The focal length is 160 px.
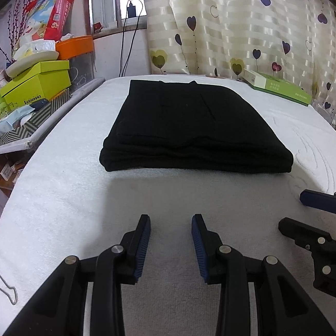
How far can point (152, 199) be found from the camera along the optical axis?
140 mm

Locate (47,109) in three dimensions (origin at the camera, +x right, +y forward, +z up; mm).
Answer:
(-320, 315, 162)

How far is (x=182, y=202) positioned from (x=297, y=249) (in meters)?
0.12

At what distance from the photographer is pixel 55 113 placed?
34.5 centimetres

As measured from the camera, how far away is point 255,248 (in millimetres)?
103

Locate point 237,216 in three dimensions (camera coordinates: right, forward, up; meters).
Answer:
(0.060, 0.124, -0.042)

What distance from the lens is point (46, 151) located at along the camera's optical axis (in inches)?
7.78

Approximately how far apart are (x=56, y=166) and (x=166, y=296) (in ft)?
0.64

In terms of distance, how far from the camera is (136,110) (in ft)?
0.62

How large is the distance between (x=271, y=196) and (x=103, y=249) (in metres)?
0.17

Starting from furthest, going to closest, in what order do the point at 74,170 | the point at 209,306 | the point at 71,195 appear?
1. the point at 74,170
2. the point at 71,195
3. the point at 209,306

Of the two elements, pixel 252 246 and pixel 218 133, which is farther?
pixel 218 133

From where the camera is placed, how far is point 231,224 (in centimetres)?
12.0

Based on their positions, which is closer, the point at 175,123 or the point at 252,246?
the point at 252,246

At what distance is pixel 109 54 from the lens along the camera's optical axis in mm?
519

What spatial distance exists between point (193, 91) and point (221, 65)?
1.380 ft

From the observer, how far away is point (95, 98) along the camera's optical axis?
32.7cm
